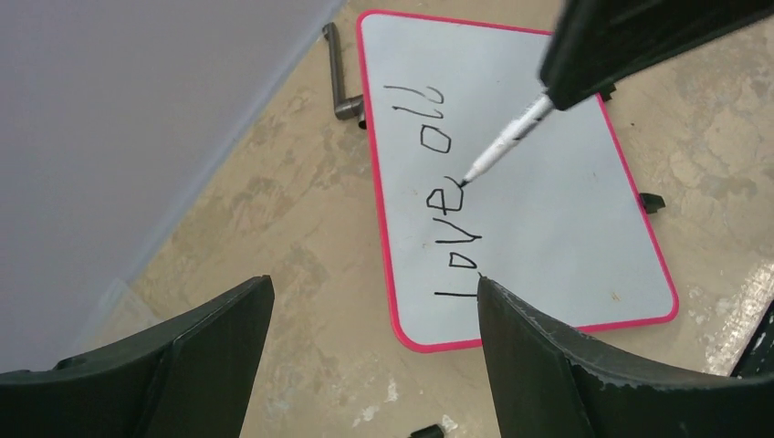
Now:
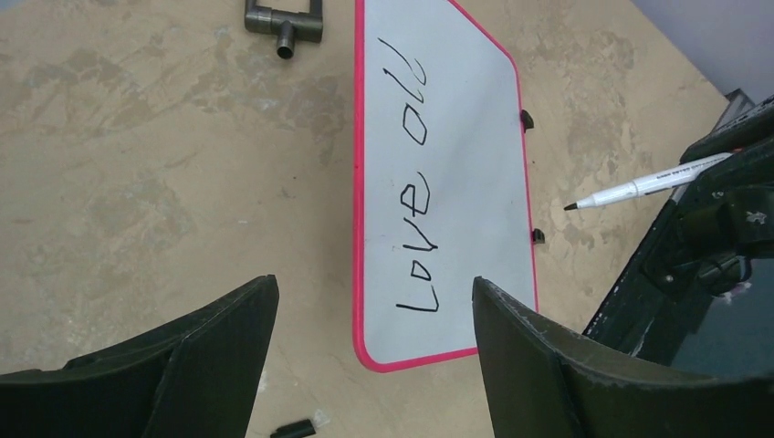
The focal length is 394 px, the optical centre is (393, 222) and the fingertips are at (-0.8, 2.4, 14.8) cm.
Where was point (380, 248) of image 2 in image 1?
[409, 247]
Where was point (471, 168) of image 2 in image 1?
[518, 156]
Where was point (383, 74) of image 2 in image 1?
[393, 110]
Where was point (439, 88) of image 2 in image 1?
[459, 100]
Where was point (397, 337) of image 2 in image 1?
[440, 321]
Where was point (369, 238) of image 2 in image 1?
[395, 241]
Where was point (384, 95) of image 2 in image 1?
[396, 126]
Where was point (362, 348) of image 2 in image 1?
[400, 332]
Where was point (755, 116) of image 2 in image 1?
out of view
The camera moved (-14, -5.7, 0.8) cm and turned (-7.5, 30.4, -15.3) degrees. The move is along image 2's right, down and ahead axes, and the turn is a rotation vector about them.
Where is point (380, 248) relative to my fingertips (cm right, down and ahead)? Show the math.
In image 1: (409, 247)
Lens distortion: small
Corrected for the turn = (409, 247) rotated by (7.5, -30.4, 15.3) degrees = (184, 167)
Shift in x = 184 - 380 = -196 px
Pixels from centre = 184 - 393 = -209 px
Depth = (focal length * move right - pixels from centre * move ahead) / shift = (394 * (-14) - (-209) * 0.8) / (-196) = (-5516 - (-167.2)) / (-196) = -5348.8 / (-196) = 27.3 cm
Right of the camera = (x - centre x) * depth / focal length = (380 - 393) * 27.3 / 394 = -0.9 cm
Down from the camera = (y - centre y) * depth / focal length = (248 - 222) * 27.3 / 394 = 1.8 cm
Offset = (right, down, depth) - fingertips = (-0.9, 1.8, 27.3) - (-0.8, 2.4, 14.8) = (-0.1, -0.6, 12.5) cm
Would closing now pinch that exact spot? no
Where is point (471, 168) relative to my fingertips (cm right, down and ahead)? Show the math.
In image 1: (518, 156)
Lens distortion: small
Corrected for the turn = (518, 156) rotated by (7.5, -30.4, 15.3) degrees = (326, 112)
Shift in x = 326 - 471 = -145 px
Pixels from centre = 326 - 393 = -67 px
Depth = (focal length * move right - pixels from centre * move ahead) / shift = (394 * (-14) - (-67) * 0.8) / (-145) = (-5516 - (-53.6)) / (-145) = -5462.4 / (-145) = 37.7 cm
Right of the camera = (x - centre x) * depth / focal length = (471 - 393) * 37.7 / 394 = 7.5 cm
Down from the camera = (y - centre y) * depth / focal length = (168 - 222) * 37.7 / 394 = -5.2 cm
Offset = (right, down, depth) - fingertips = (7.5, -5.2, 37.7) - (-0.8, 2.4, 14.8) = (8.3, -7.6, 22.9) cm
Would closing now pinch that exact spot? no
